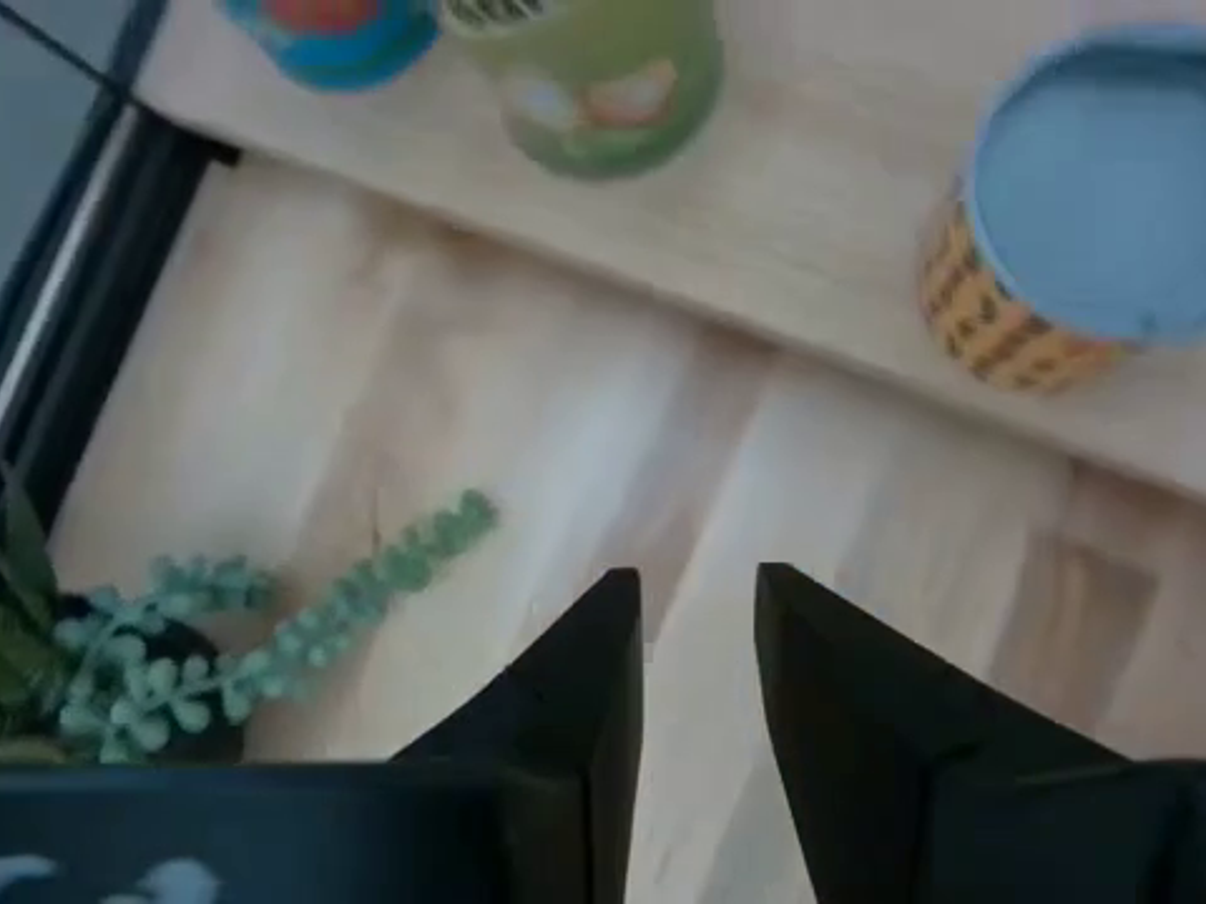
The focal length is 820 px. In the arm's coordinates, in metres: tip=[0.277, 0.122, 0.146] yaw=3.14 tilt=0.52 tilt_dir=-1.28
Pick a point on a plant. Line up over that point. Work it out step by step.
Plant: at (86, 659)
Spot straight below the gripper: (733, 591)
Offset right in the picture ≈ -0.177 m
Offset up in the picture ≈ -0.018 m
Picture right, in the arm's axes = (cos(yaw), sin(yaw)) = (cos(3.14), sin(3.14)) = (-1.000, 0.002)
Picture up, in the arm's axes = (-sin(yaw), cos(yaw)) = (-0.002, -1.000)
Move = offset right × picture right + offset up × picture up = -0.177 × (-1.000, 0.002) + (-0.018) × (-0.002, -1.000) = (0.177, 0.018) m
New position = tip + move = (0.277, 0.122) + (0.177, 0.018) = (0.454, 0.140) m
Distance to move = √(0.177² + 0.018²) = 0.178 m
Already lined up (within 0.02 m)? 0.178 ≥ 0.02, so no
